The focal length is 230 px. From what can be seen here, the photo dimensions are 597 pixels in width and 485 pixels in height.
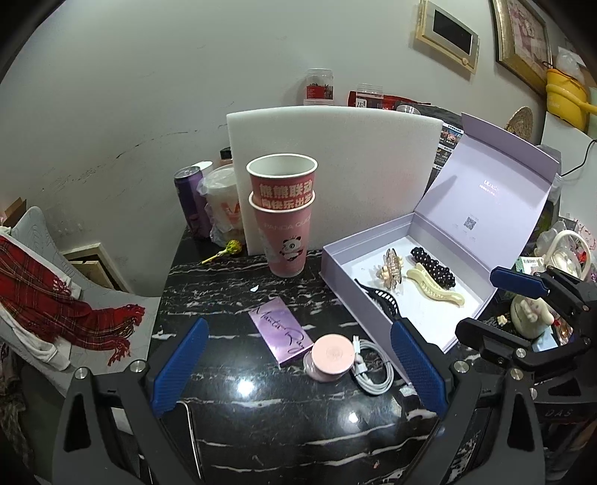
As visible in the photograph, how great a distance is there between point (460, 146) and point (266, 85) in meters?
0.442

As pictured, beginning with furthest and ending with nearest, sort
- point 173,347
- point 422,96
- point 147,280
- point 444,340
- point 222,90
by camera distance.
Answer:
point 147,280
point 422,96
point 222,90
point 444,340
point 173,347

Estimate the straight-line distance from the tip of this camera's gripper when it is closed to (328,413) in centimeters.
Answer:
17.3

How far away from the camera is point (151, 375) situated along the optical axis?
61 mm

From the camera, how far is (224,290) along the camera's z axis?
35.0 centimetres

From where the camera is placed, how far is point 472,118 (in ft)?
0.946

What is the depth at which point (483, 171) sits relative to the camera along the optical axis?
0.308 meters

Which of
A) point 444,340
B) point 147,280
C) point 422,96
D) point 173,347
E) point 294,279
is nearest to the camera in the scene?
point 173,347

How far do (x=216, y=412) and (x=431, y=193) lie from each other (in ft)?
1.655

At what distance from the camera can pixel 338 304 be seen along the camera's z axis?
0.328 metres

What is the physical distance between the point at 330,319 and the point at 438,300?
7.22 inches

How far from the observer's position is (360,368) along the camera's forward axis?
238 millimetres

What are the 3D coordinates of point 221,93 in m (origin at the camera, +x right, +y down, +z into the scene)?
(-0.174, -0.362, 0.408)

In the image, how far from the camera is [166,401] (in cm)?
6.0

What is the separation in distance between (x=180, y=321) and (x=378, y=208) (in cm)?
37.8

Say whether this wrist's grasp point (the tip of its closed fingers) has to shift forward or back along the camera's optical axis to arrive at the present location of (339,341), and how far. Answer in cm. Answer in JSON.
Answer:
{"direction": "forward", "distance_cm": 11.9}

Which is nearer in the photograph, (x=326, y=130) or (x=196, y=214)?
(x=326, y=130)

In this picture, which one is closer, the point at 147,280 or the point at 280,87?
the point at 280,87

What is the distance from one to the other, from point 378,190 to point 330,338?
0.251 m

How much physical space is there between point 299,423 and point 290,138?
0.360 m

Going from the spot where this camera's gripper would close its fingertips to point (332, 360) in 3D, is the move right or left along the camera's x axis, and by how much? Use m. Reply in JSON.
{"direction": "right", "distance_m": 0.039}

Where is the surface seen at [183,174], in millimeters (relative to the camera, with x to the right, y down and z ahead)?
(-208, -143, 365)

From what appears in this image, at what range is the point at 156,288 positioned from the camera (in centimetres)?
78.4

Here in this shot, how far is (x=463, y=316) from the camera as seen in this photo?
28.7cm

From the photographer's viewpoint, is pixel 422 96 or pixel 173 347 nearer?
pixel 173 347

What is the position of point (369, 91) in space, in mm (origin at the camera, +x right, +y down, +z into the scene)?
(146, -329, 366)

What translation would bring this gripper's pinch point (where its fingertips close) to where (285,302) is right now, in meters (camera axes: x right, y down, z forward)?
(-0.017, 0.040, 0.203)
